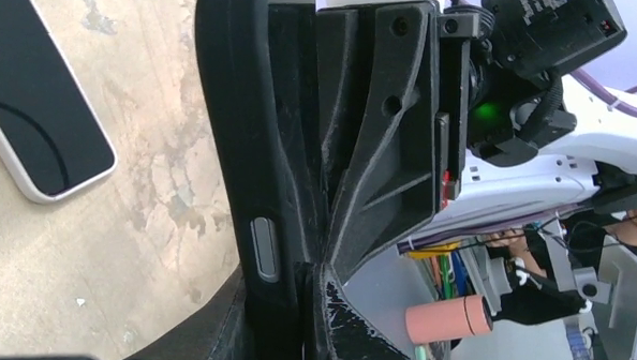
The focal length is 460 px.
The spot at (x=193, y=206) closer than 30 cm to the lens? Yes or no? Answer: No
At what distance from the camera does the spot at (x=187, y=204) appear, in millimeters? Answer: Around 409 mm.
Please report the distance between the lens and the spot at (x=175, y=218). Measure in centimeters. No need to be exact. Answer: Somewhere near 39 cm.
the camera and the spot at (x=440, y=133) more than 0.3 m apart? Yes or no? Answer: No
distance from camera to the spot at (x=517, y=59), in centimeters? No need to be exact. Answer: About 25 cm from the camera.
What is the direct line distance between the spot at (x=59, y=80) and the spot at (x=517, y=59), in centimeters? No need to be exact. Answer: The distance is about 29 cm.
